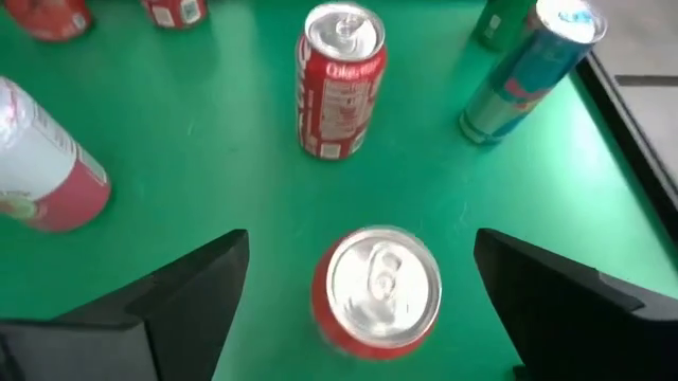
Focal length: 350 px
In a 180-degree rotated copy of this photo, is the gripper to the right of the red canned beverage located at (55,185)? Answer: No.
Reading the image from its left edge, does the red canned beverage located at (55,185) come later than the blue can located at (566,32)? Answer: No.
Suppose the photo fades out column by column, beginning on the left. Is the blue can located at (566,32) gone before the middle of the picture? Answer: No.
